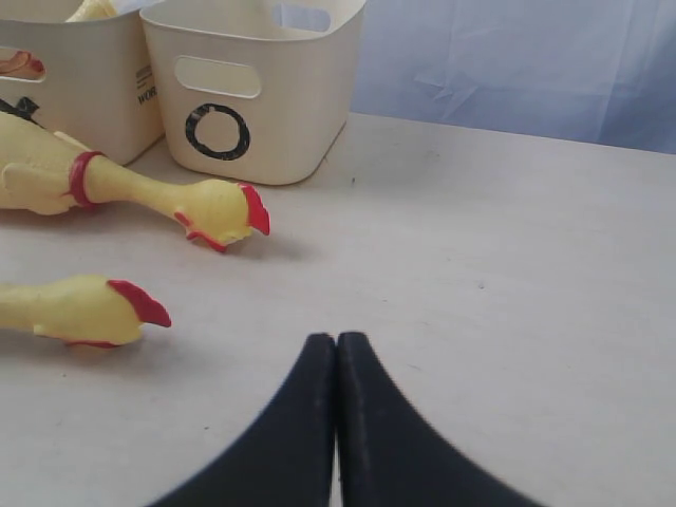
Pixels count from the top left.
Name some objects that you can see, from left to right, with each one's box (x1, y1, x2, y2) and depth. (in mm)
1. beige plastic bin: [0, 0, 164, 164]; 462 mm
2. yellow rubber chicken: [0, 112, 269, 252]; 414 mm
3. yellow rubber chicken: [0, 275, 172, 349]; 299 mm
4. beige plastic bin: [140, 0, 365, 185]; 455 mm

